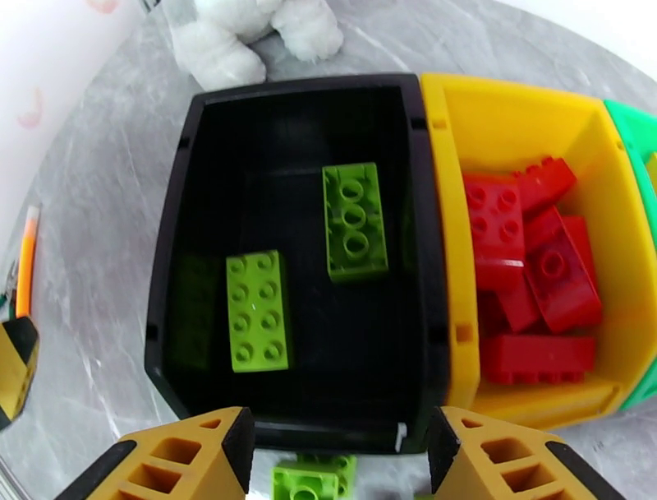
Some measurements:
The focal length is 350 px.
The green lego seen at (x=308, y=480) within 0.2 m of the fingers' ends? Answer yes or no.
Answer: Yes.
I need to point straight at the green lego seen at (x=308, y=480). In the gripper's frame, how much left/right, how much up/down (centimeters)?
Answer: Left 1.6 cm, then down 7.2 cm.
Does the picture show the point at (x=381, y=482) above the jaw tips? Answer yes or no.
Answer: No.
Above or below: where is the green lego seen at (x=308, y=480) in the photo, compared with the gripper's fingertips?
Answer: Below.
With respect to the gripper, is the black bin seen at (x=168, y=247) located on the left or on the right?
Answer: Left.
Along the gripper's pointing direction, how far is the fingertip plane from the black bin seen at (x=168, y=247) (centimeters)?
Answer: 6.4 cm.
